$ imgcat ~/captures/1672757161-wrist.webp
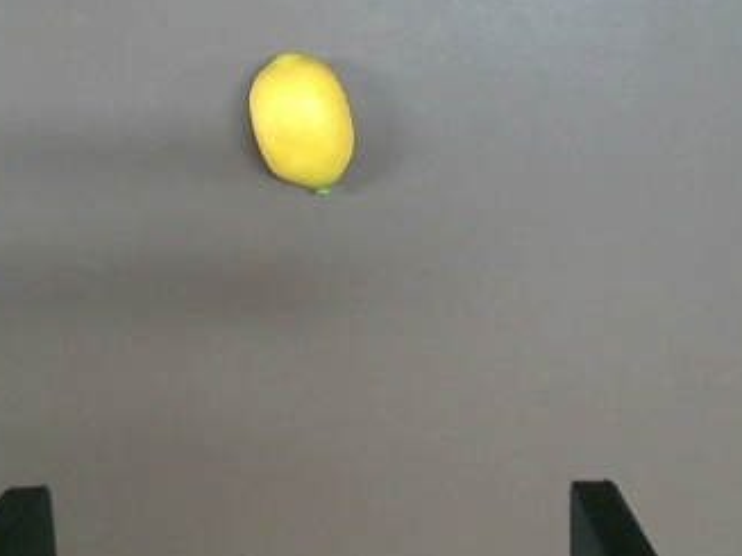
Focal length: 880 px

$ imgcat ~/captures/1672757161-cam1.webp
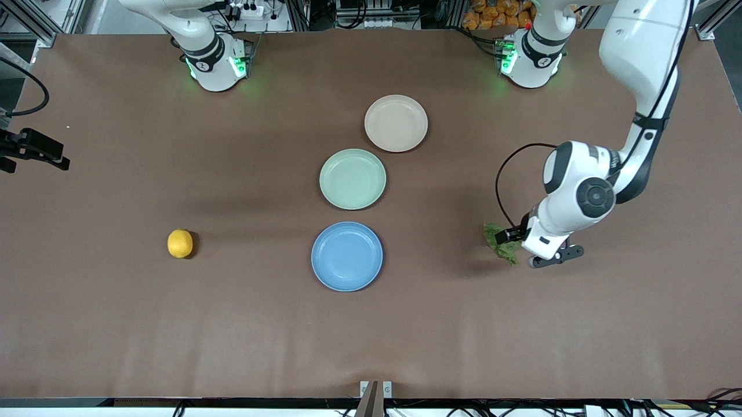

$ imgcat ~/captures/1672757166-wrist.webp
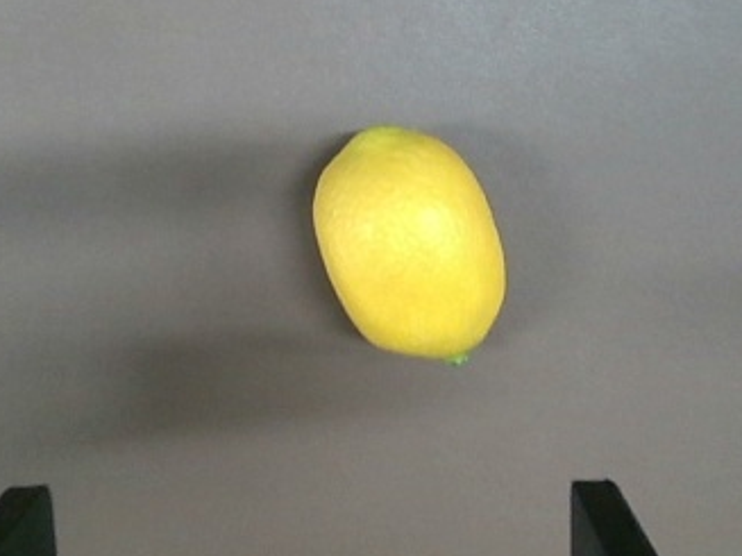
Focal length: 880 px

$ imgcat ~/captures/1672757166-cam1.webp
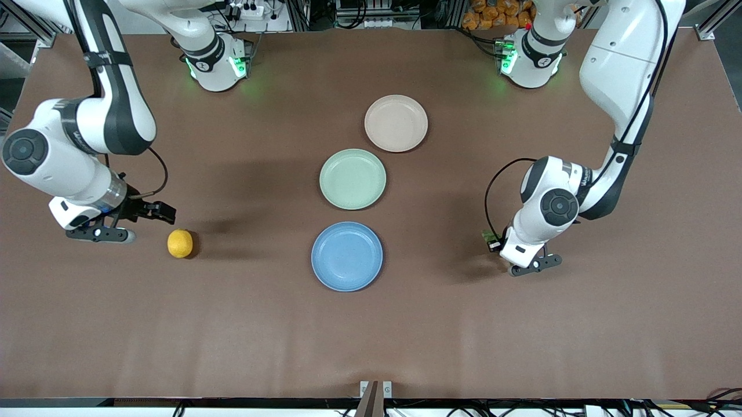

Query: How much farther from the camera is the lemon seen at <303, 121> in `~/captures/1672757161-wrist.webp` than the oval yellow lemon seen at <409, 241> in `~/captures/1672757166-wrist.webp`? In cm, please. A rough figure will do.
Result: 25 centimeters
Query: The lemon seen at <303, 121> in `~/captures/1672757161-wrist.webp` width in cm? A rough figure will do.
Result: 6 centimeters
